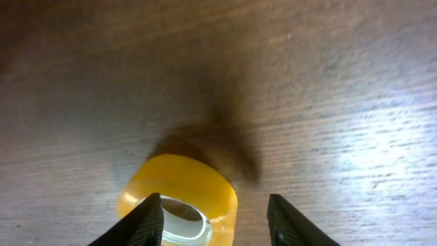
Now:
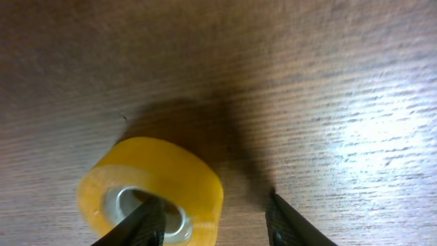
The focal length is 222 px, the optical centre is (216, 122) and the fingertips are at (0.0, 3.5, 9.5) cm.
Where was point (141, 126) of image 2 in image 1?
[170, 150]
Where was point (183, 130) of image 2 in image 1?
[205, 154]
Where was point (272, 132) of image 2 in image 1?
[279, 158]
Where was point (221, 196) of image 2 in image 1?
[235, 203]
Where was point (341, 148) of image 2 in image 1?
[335, 173]
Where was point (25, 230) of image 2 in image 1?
[58, 236]
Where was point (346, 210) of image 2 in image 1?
[341, 225]
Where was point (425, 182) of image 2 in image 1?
[406, 203]
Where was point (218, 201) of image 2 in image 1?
[233, 208]
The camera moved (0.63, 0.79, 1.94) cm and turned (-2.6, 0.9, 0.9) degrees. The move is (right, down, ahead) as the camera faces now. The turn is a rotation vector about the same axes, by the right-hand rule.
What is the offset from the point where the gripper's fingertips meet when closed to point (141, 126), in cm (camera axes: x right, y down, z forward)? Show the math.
In image 1: (170, 150)
Lens distortion: small
With the camera's turn undone = (170, 150) rotated by (2.6, -0.9, -0.9) degrees = (167, 141)
Disparity in x = 167 - 141 = 26 px
Pixels from centre = 167 - 216 = -49 px
Depth = (focal length × move right - pixels from centre × move ahead) / disparity = (222 × 0.63 - (-49) × 1.94) / 26 = (139.86 - (-95.06)) / 26 = 234.92 / 26 = 9.0 cm
Right of the camera = (x - centre x) × depth / focal length = (141 - 216) × 9.0 / 222 = -3.0 cm
Down from the camera = (y - centre y) × depth / focal length = (126 - 122) × 9.0 / 222 = 0.2 cm
Offset = (right, down, depth) - fingertips = (-3.0, 0.2, 9.0) - (0.0, 3.5, 9.5) = (-3.0, -3.3, -0.5) cm
Between the fingers? no
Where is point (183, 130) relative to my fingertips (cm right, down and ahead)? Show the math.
In image 1: (205, 154)
Lens distortion: small
With the camera's turn undone = (205, 154) rotated by (2.6, -0.9, -0.9) degrees = (202, 144)
Disparity in x = 202 - 183 = 19 px
Pixels from centre = 202 - 216 = -14 px
Depth = (focal length × move right - pixels from centre × move ahead) / disparity = (222 × 0.63 - (-14) × 1.94) / 19 = (139.86 - (-27.16)) / 19 = 167.02 / 19 = 8.8 cm
Right of the camera = (x - centre x) × depth / focal length = (183 - 216) × 8.8 / 222 = -1.3 cm
Down from the camera = (y - centre y) × depth / focal length = (130 - 122) × 8.8 / 222 = 0.3 cm
Offset = (right, down, depth) - fingertips = (-1.3, 0.3, 8.8) - (0.0, 3.5, 9.5) = (-1.3, -3.2, -0.7) cm
Between the fingers? no
